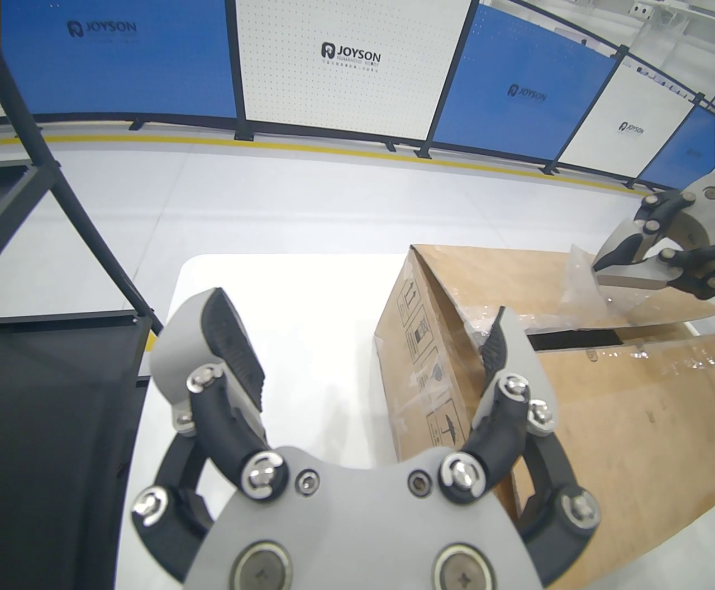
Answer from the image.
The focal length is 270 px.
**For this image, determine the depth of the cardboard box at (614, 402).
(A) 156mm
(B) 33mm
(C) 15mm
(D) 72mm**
A

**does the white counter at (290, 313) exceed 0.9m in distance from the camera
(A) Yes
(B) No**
B

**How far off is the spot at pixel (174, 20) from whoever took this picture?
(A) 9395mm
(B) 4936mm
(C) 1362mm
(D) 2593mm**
C

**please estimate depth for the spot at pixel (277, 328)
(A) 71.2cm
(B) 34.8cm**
B

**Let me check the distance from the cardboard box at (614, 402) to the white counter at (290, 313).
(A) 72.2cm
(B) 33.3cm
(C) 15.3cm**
B

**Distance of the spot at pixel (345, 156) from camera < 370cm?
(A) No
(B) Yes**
B

